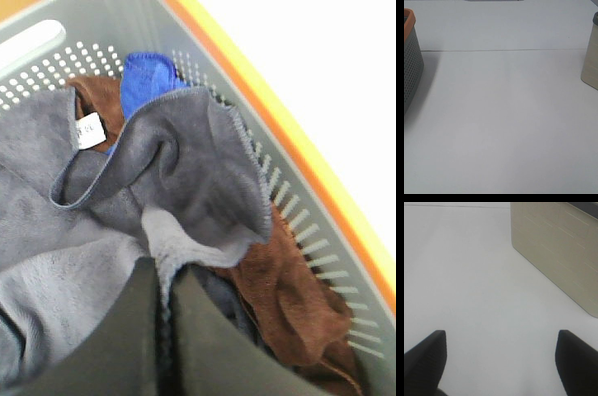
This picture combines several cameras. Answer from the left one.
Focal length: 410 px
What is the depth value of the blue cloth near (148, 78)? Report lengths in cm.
~33.4cm.

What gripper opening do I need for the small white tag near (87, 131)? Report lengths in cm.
~2.5cm.

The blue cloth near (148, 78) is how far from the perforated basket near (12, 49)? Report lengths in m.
~0.104m.

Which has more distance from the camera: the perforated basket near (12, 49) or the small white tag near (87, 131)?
The small white tag.

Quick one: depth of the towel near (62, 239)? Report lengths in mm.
~350mm.

